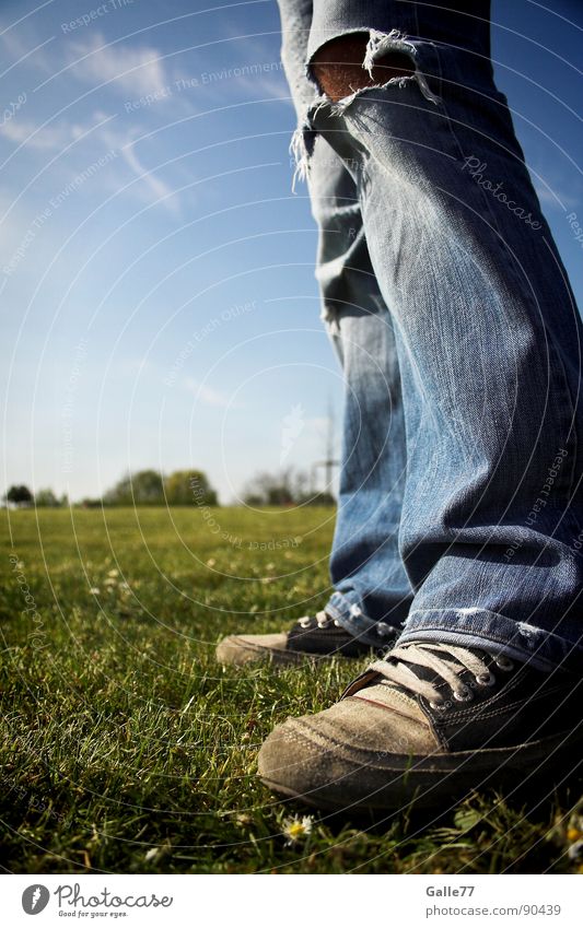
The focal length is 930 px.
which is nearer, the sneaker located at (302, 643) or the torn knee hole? It looks like the torn knee hole is nearer.
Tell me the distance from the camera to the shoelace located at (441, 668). Approximately 0.775m.
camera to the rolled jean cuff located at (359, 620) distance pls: I'd say 1.051m.
